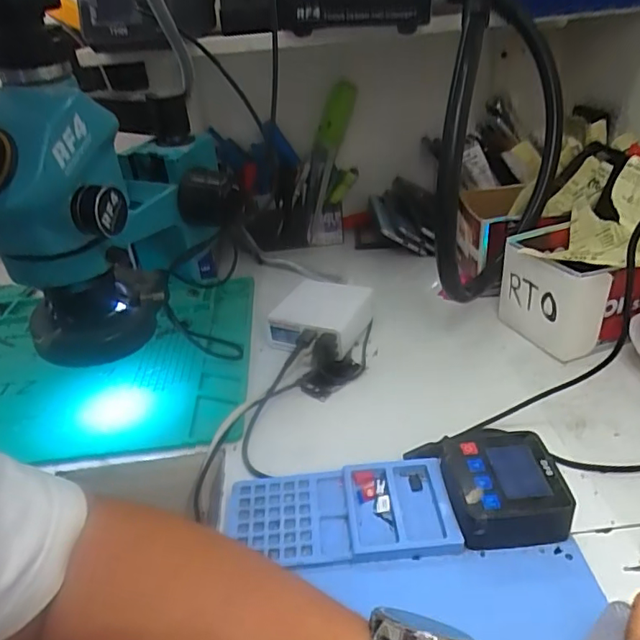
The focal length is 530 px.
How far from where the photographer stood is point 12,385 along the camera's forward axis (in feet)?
1.799

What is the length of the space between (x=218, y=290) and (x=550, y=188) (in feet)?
1.360

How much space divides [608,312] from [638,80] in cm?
32.7

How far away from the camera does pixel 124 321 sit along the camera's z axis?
0.429m

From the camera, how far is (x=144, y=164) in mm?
497

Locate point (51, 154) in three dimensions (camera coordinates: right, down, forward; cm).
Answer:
(-15.9, -9.8, 31.2)

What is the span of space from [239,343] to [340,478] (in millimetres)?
236

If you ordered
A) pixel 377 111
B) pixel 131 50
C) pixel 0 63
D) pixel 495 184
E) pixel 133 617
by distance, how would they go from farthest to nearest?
pixel 377 111
pixel 495 184
pixel 131 50
pixel 0 63
pixel 133 617

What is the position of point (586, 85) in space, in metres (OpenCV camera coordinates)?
(0.333, -0.294, 0.659)

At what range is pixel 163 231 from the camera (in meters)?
0.479

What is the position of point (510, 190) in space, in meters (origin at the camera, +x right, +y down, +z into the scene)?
(0.235, -0.159, 0.648)

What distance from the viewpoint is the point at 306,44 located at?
0.612 metres

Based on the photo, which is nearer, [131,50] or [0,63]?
[0,63]

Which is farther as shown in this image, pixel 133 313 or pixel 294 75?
pixel 294 75

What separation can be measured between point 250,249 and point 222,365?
28.4 cm

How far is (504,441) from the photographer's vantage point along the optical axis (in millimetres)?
368

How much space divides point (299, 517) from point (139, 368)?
0.889 feet

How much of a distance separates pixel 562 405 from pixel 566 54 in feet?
1.385

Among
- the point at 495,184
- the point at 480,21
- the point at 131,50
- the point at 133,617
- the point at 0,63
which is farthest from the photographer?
the point at 495,184

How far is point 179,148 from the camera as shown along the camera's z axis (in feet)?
1.605

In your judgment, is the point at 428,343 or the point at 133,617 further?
the point at 428,343

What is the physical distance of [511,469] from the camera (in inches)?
13.67

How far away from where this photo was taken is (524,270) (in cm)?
51.3
